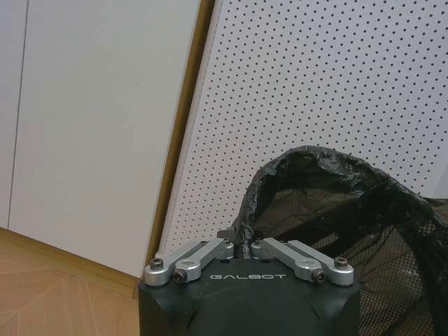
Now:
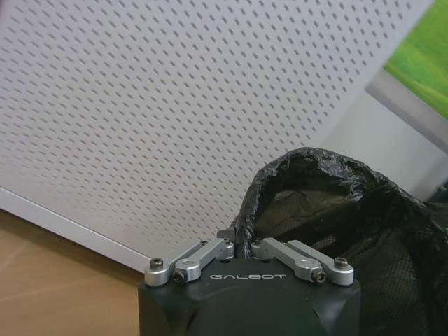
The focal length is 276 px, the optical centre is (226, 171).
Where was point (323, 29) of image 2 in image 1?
[390, 100]
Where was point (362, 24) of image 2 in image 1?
[422, 86]
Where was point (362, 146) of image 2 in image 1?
out of view
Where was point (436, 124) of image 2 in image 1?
out of view
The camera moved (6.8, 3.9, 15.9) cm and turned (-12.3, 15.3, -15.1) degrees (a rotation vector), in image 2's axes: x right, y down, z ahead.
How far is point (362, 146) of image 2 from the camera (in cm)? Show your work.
In image 1: out of view, so can't triangulate
Depth by eye ≈ 86.5 cm
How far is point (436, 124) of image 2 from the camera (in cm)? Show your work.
In image 1: out of view, so can't triangulate
Depth by eye ≈ 85.5 cm
